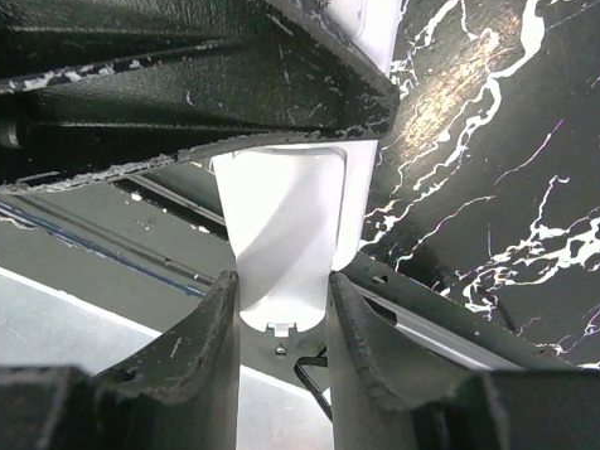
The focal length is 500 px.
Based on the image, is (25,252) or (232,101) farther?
(25,252)

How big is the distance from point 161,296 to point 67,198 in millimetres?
104

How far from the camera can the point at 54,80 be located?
3.06 inches

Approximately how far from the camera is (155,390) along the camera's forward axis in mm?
65

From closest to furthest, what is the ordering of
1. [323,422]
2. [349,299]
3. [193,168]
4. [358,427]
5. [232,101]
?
[358,427] → [232,101] → [349,299] → [193,168] → [323,422]

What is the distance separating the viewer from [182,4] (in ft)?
0.26

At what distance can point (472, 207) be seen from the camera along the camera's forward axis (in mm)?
328

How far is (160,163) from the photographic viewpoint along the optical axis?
0.10 metres

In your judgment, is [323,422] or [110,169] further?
[323,422]

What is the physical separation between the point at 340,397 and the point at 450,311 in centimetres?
32.3

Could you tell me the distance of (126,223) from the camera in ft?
1.13

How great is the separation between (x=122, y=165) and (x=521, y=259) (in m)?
0.33

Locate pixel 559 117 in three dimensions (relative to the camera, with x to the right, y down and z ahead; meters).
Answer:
(0.151, -0.062, 0.287)

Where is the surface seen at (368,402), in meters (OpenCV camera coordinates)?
(0.009, 0.023, 0.065)

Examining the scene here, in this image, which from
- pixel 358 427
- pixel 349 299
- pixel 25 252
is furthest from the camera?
pixel 25 252

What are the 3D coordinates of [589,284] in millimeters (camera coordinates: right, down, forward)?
(217, 44, 371)

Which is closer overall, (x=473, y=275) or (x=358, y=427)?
(x=358, y=427)

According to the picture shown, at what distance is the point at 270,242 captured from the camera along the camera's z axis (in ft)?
0.45

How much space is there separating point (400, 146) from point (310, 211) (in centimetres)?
18.6

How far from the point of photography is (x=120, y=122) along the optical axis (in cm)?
9.8

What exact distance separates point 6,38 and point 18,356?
43.9cm

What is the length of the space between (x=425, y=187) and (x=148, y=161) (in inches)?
9.85

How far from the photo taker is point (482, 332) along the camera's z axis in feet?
1.36
